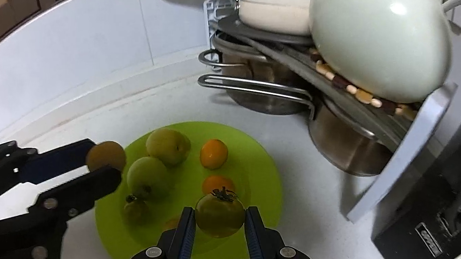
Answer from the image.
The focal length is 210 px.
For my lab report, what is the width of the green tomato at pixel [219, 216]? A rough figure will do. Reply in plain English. The green tomato at pixel [219, 216] has a width of 3 centimetres.
